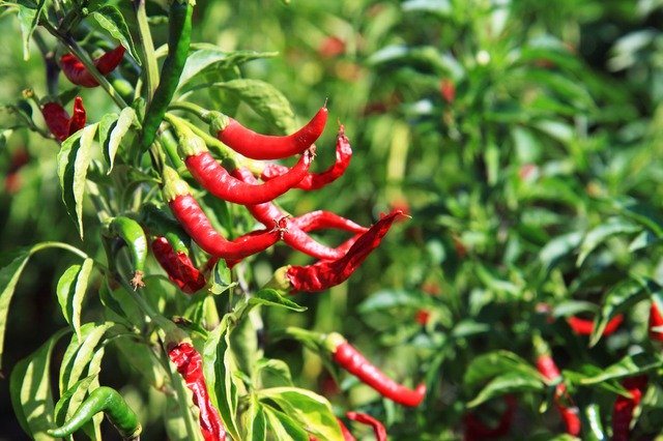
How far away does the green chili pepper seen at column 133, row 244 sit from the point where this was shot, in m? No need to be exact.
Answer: Maybe 0.70 m.
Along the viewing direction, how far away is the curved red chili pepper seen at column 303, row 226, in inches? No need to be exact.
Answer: Looks like 30 in.
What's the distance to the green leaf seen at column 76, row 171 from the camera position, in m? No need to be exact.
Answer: Estimated at 0.69 m.
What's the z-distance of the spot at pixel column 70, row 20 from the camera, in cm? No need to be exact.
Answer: 73 cm.
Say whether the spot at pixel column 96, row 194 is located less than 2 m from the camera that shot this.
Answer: Yep
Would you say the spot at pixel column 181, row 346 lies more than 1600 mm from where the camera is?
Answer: Nope
